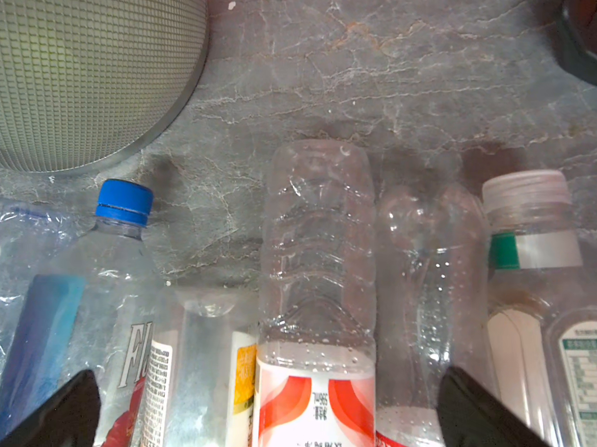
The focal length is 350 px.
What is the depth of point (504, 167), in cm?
23.7
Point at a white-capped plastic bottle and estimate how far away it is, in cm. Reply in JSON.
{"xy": [313, 427], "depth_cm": 15.6}
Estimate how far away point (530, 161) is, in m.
0.238
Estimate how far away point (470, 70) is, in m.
0.252
